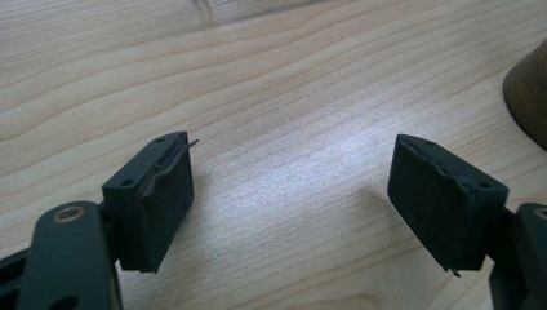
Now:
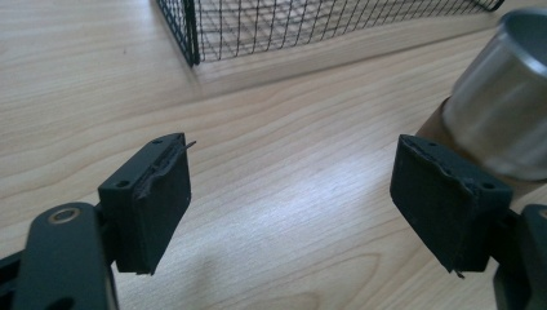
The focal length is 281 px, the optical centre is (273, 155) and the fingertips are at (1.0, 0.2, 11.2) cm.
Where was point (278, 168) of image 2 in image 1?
[316, 119]
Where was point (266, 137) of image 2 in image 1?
[299, 76]
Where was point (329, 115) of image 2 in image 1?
[385, 48]
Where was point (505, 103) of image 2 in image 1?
out of view
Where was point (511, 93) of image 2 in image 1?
out of view
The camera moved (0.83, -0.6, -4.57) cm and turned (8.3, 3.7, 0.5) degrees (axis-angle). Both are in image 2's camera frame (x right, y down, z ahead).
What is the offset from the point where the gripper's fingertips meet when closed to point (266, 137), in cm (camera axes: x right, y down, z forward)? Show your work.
Match in image 1: (299, 76)
Lens distortion: small
Without the rotation = (299, 76) rotated by (-8.3, -3.7, -0.5) degrees = (280, 119)
Parallax in y = 119 − 137 = -18 px
Pixels from centre = 119 − 155 = -36 px
Depth = (focal length × move down − pixels from centre × move ahead) / parallax = (281 × (-0.6) − (-36) × (-4.57)) / (-18) = (-168.6 − 164.52) / (-18) = -333.12 / (-18) = 18.5 cm
Right of the camera = (x − centre x) × depth / focal length = (266 − 273) × 18.5 / 281 = -0.5 cm
Down from the camera = (y − centre y) × depth / focal length = (137 − 155) × 18.5 / 281 = -1.2 cm
From the fingertips = (right, down, depth) − fingertips = (-0.5, -1.2, 18.5) − (1.0, 0.2, 11.2) = (-1.5, -1.4, 7.3) cm
Between the fingers? no
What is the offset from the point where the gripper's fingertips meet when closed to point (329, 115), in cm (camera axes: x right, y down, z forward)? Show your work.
Match in image 1: (385, 48)
Lens distortion: small
Without the rotation = (385, 48) rotated by (-8.3, -3.7, -0.5) degrees = (360, 93)
Parallax in x = 360 − 329 = 31 px
Pixels from centre = 360 − 273 = 87 px
Depth = (focal length × move right − pixels from centre × move ahead) / parallax = (281 × 0.83 − 87 × (-4.57)) / 31 = (233.23 − (-397.59)) / 31 = 630.82 / 31 = 20.3 cm
Right of the camera = (x − centre x) × depth / focal length = (329 − 273) × 20.3 / 281 = 4.0 cm
Down from the camera = (y − centre y) × depth / focal length = (115 − 155) × 20.3 / 281 = -2.9 cm
From the fingertips = (right, down, depth) − fingertips = (4.0, -2.9, 20.3) − (1.0, 0.2, 11.2) = (3.0, -3.1, 9.1) cm
Between the fingers? no
